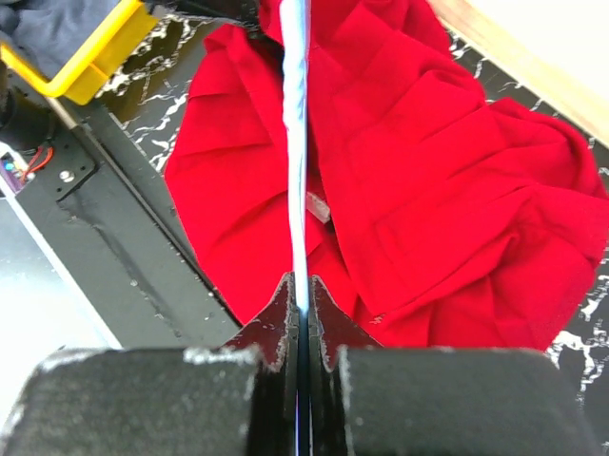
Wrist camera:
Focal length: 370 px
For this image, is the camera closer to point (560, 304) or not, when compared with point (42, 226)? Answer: yes
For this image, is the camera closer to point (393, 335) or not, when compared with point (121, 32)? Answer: yes
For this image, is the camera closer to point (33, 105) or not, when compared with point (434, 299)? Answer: no
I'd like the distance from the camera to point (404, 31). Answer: approximately 40.8 cm
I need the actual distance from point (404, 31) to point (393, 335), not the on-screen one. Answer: approximately 32.8 cm
